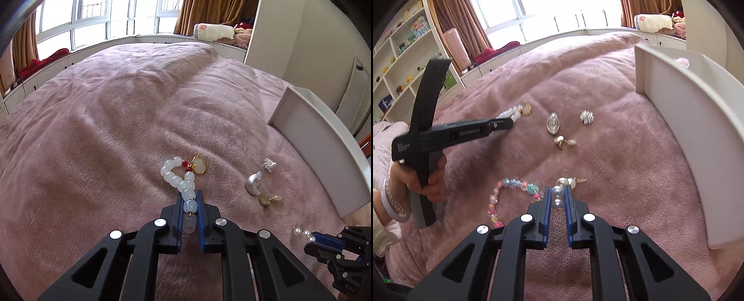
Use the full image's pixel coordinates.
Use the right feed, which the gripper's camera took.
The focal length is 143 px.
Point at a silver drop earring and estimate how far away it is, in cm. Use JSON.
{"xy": [552, 122], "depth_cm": 19.8}
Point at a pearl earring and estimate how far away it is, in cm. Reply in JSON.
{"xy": [558, 191], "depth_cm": 11.8}
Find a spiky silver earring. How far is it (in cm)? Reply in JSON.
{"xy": [586, 116], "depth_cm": 19.6}
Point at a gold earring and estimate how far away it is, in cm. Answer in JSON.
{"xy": [563, 141], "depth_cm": 18.9}
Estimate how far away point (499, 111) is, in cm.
26.6
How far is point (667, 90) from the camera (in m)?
0.131
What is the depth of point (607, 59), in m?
0.298
